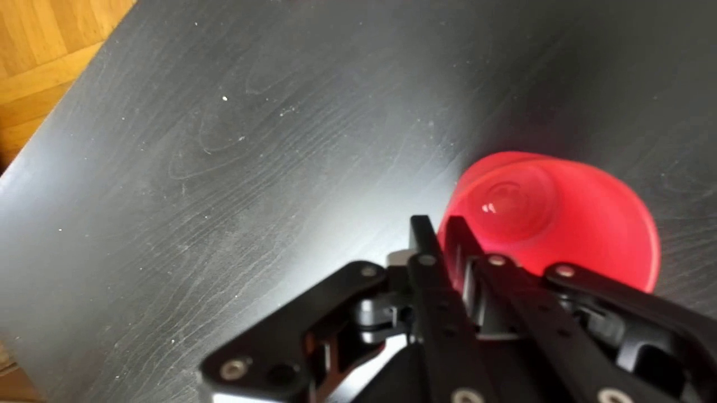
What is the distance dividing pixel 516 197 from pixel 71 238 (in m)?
0.359

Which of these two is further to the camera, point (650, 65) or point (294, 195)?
point (294, 195)

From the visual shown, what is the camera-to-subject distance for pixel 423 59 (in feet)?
0.737

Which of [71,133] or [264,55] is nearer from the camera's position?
[264,55]

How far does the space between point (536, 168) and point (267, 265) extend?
0.190 metres

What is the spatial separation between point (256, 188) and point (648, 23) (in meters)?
0.235

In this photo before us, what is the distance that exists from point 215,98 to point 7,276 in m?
0.306

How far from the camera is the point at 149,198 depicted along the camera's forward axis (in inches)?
12.37

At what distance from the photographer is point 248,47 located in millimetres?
255

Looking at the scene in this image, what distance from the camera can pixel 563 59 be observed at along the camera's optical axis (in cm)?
20.4

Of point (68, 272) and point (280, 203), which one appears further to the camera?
point (68, 272)

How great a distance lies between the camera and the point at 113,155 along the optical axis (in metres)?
0.314

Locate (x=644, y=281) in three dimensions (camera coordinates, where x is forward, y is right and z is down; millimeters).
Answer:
(150, 103, 28)

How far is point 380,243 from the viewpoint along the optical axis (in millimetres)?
264

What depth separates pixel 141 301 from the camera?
1.140 feet

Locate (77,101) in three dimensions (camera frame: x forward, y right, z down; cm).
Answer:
(31.0, -21.5, -7.7)

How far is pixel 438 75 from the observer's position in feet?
0.738
